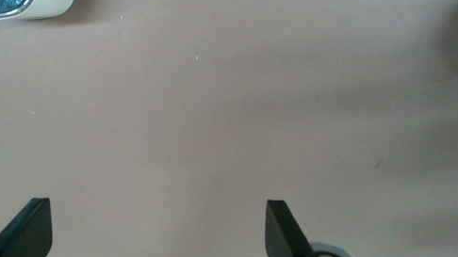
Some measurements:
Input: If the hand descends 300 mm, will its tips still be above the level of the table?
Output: yes
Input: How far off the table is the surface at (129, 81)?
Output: Its height is 0 mm.
